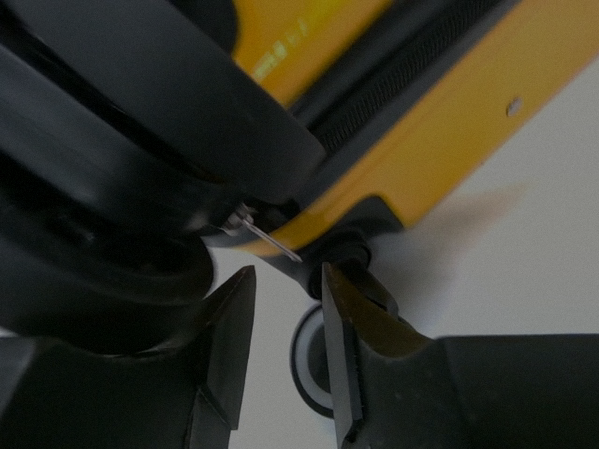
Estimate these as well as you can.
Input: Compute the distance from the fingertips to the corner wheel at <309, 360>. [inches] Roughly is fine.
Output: 2 in.
